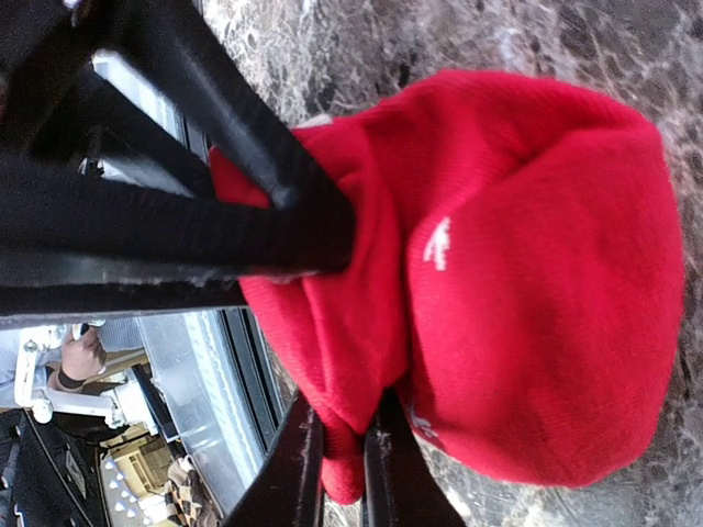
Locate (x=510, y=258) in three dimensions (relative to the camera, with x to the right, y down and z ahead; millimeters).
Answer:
(23, -1, 47)

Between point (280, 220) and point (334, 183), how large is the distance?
1.4cm

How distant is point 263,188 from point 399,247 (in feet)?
0.085

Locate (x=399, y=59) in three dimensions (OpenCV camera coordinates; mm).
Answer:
(12, -43, 71)

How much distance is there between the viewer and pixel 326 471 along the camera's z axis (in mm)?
69

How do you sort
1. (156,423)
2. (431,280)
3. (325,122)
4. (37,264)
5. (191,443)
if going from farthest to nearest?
(156,423) → (191,443) → (325,122) → (431,280) → (37,264)

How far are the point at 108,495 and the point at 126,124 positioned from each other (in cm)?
445.3

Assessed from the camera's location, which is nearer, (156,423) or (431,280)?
(431,280)

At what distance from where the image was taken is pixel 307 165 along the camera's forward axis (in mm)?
64

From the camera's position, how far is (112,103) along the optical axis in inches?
2.70

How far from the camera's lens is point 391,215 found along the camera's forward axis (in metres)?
0.065

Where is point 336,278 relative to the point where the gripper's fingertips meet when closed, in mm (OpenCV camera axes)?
(-2, -28, -14)

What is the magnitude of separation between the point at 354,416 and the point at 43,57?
0.253 ft

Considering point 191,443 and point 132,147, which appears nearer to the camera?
point 132,147

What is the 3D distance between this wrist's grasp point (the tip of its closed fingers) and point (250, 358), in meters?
0.111

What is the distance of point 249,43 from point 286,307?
0.322 feet

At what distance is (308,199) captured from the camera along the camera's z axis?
0.064 meters

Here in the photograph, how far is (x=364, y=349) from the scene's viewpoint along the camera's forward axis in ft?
0.205

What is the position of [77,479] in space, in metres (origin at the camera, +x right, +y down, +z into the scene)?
(-2.592, 2.114, 2.659)

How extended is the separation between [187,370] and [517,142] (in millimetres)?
329

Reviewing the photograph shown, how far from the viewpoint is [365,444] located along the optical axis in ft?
0.216

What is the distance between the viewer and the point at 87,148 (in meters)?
0.070

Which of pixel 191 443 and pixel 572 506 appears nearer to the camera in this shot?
pixel 572 506

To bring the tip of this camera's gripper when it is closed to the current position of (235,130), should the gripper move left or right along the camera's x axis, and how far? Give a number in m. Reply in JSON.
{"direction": "left", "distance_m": 0.019}

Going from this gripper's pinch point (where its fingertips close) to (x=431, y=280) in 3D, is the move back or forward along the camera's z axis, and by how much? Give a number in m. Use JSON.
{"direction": "back", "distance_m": 0.024}

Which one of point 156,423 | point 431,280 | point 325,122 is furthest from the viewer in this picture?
point 156,423

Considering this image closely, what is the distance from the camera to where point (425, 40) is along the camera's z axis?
6.5 centimetres
